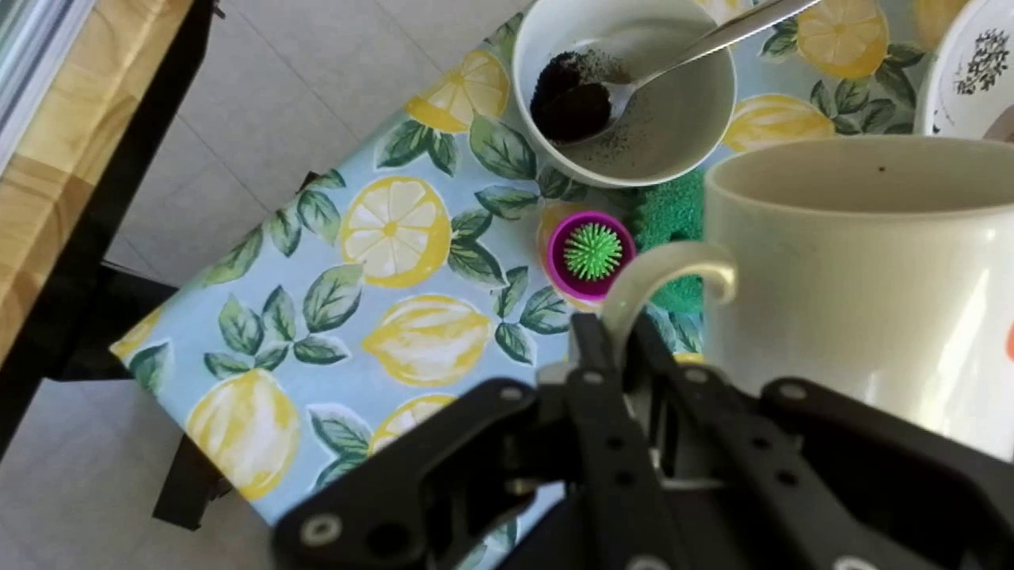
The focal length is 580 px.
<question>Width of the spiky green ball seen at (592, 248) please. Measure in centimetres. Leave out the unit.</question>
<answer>4</answer>
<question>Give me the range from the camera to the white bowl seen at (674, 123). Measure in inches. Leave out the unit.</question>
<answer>16</answer>
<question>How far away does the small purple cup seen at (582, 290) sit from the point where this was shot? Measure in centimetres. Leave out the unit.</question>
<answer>38</answer>
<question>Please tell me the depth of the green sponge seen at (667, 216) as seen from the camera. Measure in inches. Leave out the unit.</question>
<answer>15</answer>
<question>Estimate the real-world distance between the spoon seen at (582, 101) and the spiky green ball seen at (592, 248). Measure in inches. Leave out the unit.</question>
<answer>4</answer>
